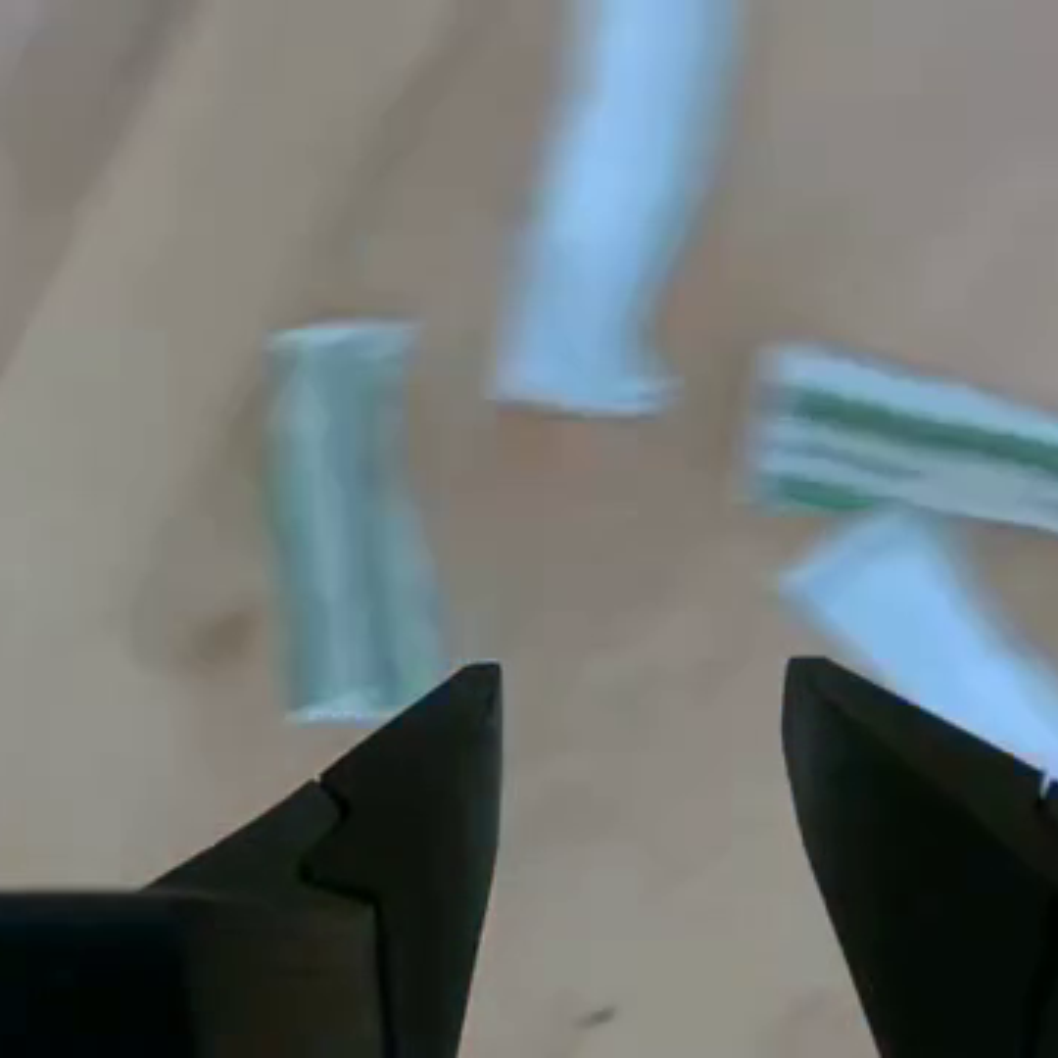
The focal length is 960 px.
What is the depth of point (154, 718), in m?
0.22
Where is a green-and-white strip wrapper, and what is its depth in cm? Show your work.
Position in the image: (351, 545)
Edges: (275, 530), (416, 516)
Size in pixels = √((416 - 275)² + (530 - 516)²) = 142 px
Physical size ≈ 3.1 cm
Distance = focal length × physical size / size in pixels = 960 × 3.1 / 142 = 21.0 cm
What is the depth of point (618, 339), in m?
0.19
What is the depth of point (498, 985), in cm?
23.2
